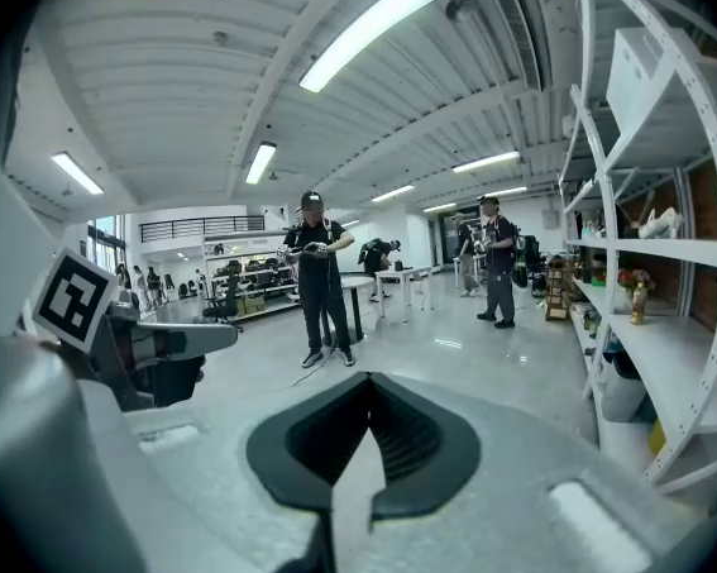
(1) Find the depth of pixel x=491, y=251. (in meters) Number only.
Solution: 1.90
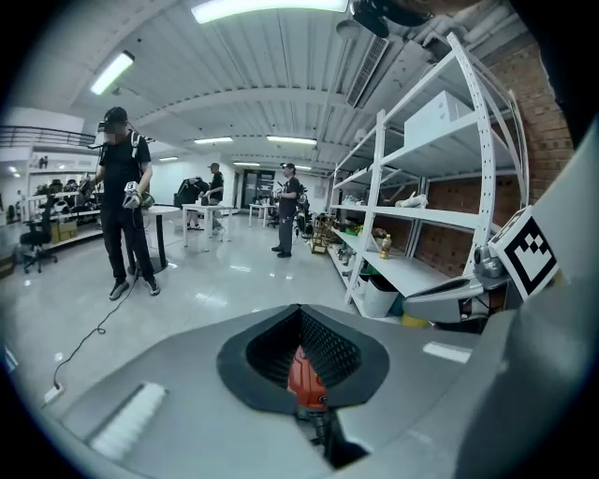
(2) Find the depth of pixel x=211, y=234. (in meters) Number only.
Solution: 3.02
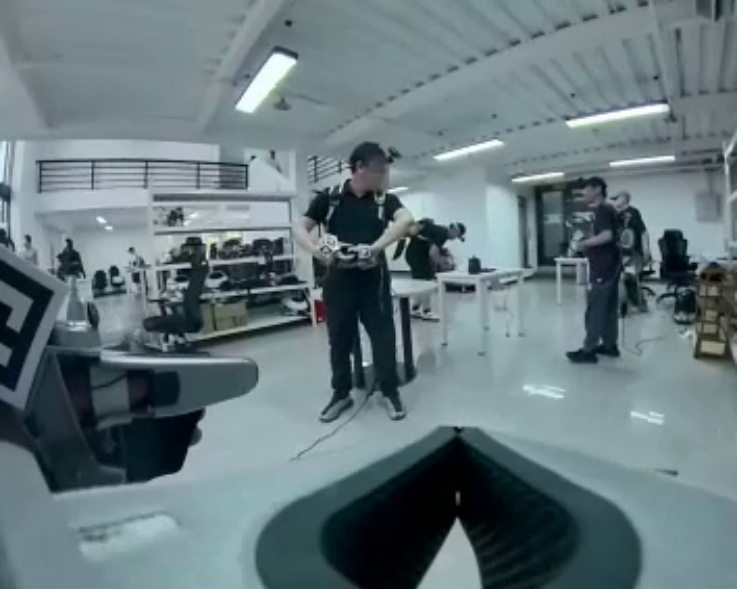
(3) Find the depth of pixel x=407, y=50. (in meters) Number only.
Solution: 2.46
